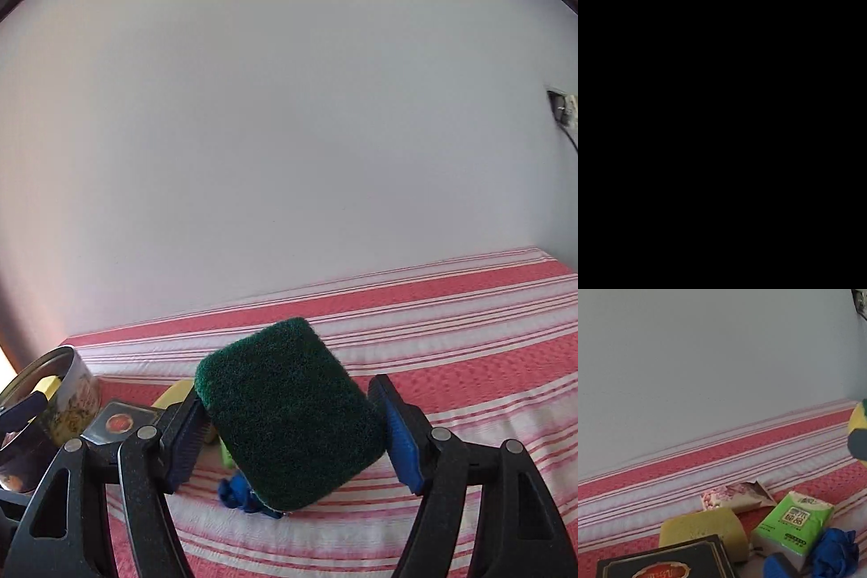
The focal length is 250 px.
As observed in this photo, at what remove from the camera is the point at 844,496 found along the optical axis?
9.53 inches

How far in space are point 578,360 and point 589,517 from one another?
235 mm

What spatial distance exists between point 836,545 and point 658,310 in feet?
1.253

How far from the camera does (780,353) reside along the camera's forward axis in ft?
1.559

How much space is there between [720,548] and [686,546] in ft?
0.071

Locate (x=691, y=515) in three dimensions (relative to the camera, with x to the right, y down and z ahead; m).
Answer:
(-0.024, 0.066, 0.195)

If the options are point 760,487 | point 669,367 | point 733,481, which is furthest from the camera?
point 669,367

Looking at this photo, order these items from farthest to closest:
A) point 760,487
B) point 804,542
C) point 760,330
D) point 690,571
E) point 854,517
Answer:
point 760,330 → point 760,487 → point 854,517 → point 804,542 → point 690,571

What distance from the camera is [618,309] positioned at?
1.079ft

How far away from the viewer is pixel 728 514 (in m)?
0.193

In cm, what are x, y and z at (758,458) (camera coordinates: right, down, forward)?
(5.0, 3.3, 34.3)

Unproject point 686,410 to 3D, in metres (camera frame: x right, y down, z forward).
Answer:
(-0.059, -0.039, 0.423)

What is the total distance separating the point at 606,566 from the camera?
126 millimetres

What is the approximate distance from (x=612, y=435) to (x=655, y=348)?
0.518 ft

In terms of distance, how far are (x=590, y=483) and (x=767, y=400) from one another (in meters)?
0.356

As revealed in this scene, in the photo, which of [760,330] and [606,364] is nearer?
[606,364]

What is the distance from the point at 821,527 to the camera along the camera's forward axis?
0.174 metres

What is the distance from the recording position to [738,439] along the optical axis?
0.412 metres

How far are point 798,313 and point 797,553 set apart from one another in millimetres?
475

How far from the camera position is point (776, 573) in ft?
0.302

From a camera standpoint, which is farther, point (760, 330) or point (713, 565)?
point (760, 330)

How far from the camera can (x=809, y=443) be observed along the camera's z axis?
1.215 ft

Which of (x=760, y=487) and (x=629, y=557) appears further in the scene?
(x=760, y=487)
